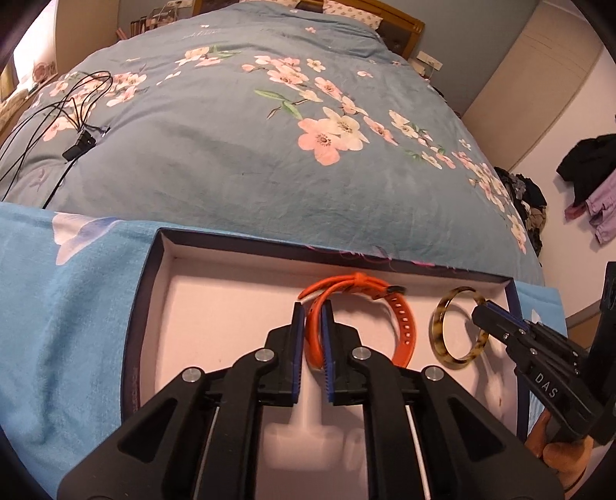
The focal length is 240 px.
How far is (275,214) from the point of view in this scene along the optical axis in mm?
264

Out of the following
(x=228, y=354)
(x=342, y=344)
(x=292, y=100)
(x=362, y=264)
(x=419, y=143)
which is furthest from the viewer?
(x=419, y=143)

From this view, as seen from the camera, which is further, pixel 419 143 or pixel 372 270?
pixel 419 143

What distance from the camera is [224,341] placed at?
116mm

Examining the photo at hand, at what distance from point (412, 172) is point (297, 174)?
23.4 cm

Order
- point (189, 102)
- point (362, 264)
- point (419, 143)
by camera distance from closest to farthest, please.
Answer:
1. point (362, 264)
2. point (189, 102)
3. point (419, 143)

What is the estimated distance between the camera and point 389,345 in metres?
0.140

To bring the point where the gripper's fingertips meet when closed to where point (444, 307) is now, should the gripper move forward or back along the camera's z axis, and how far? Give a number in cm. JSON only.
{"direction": "forward", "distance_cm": 2.6}

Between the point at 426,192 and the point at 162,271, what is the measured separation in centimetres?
39.7

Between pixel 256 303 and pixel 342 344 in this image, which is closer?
pixel 342 344

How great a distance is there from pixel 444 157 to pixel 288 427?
67.1 centimetres

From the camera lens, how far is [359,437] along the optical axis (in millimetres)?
105

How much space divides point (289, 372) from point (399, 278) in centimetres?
10.7

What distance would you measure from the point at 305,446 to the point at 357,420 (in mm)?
34

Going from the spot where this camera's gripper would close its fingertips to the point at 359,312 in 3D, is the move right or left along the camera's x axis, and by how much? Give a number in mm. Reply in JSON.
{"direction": "right", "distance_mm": 31}

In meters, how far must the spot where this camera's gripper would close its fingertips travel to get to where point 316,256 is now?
0.030

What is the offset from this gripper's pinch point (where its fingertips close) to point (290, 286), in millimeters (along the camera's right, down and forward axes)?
(-12, -12, 9)

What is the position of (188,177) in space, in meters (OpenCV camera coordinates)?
(-0.141, -0.082, 0.238)

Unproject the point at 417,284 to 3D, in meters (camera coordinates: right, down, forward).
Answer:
(0.080, 0.027, 0.163)

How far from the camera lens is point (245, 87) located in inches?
12.02

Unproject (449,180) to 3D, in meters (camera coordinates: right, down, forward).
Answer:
(0.318, -0.155, 0.460)

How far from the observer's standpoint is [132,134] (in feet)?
0.740

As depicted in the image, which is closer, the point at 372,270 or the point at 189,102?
the point at 372,270

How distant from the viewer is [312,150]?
11.80 inches

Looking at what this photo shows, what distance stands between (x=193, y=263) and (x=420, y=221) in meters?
0.308

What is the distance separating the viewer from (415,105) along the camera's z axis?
2.309 feet

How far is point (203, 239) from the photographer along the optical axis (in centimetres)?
11.3
